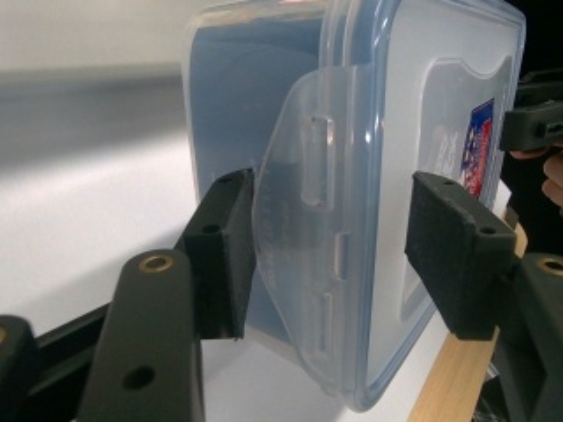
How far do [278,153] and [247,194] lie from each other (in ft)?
0.048

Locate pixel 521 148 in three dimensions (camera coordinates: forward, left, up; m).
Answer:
(0.215, -0.142, 0.037)

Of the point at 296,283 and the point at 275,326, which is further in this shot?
the point at 275,326

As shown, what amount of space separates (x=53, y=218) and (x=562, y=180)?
12.56 inches

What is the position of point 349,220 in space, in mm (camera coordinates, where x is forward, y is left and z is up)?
(100, -18, -3)

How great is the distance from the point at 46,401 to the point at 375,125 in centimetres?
8.5

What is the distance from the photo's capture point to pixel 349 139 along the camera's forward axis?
94mm

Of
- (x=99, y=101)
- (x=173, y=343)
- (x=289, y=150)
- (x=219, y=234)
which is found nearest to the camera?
(x=173, y=343)

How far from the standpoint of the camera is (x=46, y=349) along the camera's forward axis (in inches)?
2.67

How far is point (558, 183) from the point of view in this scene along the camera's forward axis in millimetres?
271

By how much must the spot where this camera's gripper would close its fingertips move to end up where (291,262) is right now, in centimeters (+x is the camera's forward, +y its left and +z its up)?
(1.3, 0.9, -2.1)

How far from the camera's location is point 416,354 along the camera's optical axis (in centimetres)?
24.2

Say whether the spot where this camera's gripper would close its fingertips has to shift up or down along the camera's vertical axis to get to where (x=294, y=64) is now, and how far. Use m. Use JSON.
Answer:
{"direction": "up", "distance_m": 0.035}

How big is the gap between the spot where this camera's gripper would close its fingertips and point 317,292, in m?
0.031

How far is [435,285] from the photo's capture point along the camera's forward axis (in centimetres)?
9.3

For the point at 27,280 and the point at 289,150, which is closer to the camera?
the point at 289,150

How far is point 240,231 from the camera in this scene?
96 mm

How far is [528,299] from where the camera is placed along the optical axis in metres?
0.064

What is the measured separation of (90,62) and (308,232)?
0.163 metres

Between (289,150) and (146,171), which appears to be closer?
(289,150)

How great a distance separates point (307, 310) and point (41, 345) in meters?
0.075

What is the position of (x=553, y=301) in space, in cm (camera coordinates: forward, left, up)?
(6.0, -4.5, -1.5)

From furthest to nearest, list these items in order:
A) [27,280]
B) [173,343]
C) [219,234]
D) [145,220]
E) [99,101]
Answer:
[99,101], [145,220], [27,280], [219,234], [173,343]

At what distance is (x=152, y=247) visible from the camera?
0.185m

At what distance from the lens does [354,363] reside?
0.397 ft

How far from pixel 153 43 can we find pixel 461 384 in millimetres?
294

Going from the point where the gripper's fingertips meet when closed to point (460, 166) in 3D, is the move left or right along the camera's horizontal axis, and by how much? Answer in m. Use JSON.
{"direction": "right", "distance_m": 0.084}
